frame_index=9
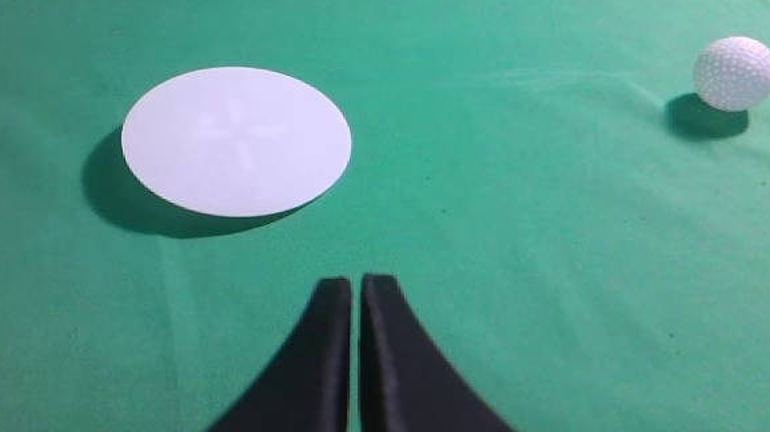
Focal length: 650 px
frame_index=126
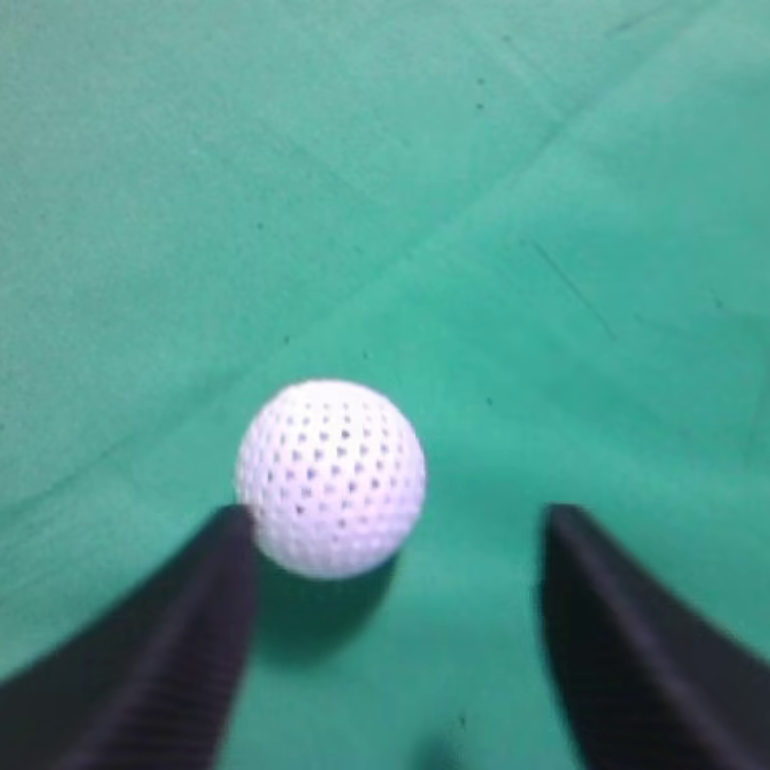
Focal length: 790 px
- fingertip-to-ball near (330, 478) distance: 37 mm
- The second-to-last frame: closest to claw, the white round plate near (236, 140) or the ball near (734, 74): The white round plate
